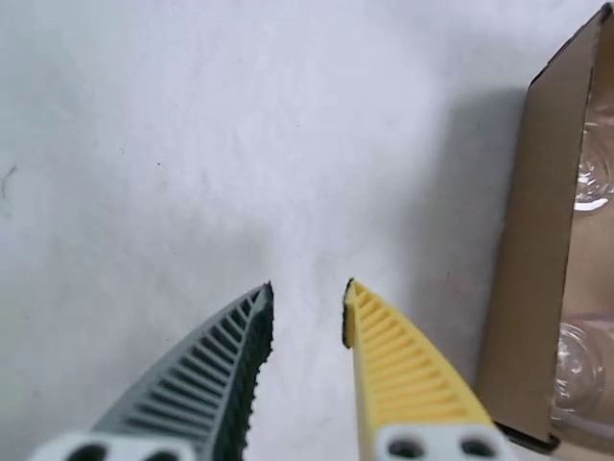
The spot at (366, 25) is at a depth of 7.9 inches.
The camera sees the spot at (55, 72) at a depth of 7.5 inches.
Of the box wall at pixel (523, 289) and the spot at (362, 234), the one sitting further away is the spot at (362, 234).
